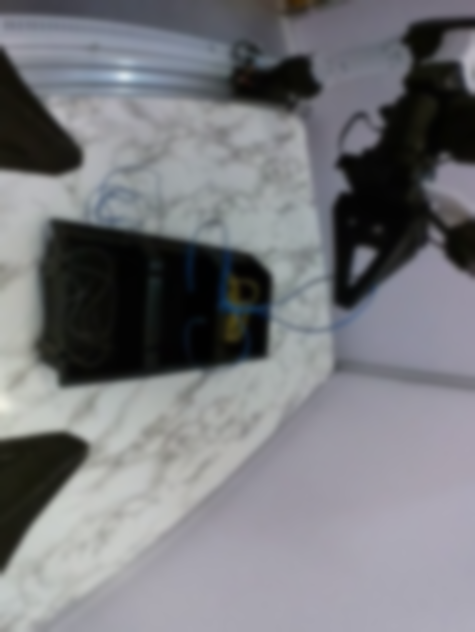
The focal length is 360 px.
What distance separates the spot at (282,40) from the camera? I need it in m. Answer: The spot at (282,40) sits about 0.703 m away.
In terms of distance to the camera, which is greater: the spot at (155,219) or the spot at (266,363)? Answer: The spot at (266,363), it's more distant.
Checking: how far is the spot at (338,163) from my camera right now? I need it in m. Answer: Around 0.242 m.
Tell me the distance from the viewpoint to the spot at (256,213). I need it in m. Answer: Looks like 0.677 m.
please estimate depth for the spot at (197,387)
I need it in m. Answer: Approximately 0.595 m.
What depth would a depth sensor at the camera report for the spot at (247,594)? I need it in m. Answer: Estimated at 0.446 m.
